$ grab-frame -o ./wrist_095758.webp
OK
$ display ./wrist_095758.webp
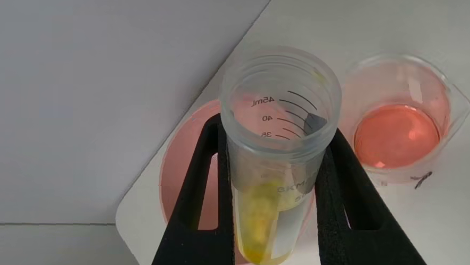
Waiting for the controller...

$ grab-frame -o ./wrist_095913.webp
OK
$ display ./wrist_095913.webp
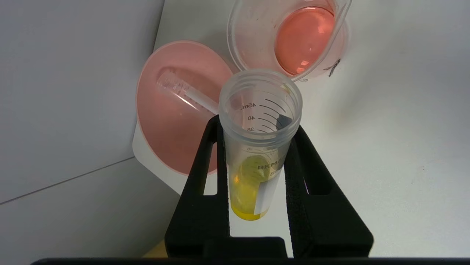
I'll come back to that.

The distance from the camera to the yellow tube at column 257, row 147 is 0.10m.
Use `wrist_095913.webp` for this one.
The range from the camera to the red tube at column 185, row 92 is 0.29m.
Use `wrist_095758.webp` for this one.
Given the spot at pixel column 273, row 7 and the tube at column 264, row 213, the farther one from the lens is the spot at pixel column 273, row 7.
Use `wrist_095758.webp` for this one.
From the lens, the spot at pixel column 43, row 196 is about 0.36m away.
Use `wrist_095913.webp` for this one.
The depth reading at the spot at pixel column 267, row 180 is 0.12m.
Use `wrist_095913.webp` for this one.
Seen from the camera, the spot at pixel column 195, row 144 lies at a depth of 0.32m.
